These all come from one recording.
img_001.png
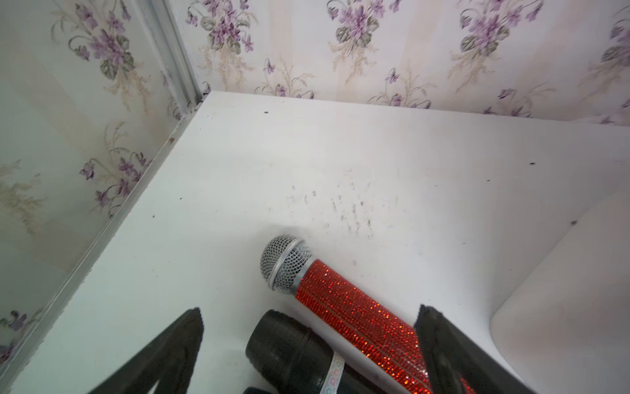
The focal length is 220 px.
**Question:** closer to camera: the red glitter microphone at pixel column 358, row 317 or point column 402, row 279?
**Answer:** the red glitter microphone at pixel column 358, row 317

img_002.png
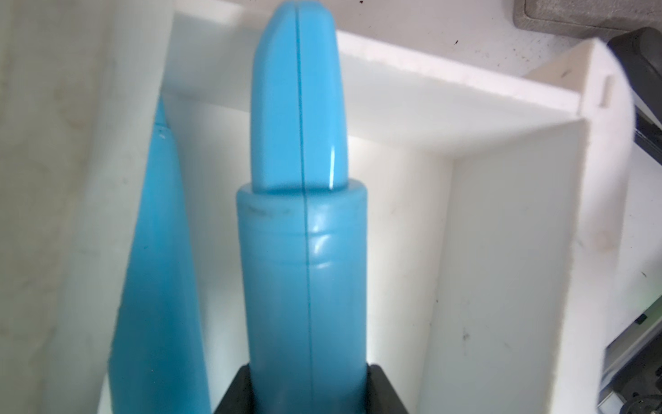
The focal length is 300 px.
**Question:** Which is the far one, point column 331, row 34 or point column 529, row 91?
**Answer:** point column 529, row 91

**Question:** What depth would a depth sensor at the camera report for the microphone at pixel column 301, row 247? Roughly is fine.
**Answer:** 7 centimeters

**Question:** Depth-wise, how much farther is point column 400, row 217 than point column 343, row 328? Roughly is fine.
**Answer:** 7 centimeters

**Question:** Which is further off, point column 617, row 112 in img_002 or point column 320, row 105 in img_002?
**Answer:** point column 617, row 112 in img_002

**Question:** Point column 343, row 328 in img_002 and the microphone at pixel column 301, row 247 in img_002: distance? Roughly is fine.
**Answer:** 2 centimeters

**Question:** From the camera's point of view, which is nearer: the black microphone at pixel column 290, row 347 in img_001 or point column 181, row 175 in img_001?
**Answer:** the black microphone at pixel column 290, row 347 in img_001

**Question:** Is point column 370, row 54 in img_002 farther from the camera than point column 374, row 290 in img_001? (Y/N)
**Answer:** N

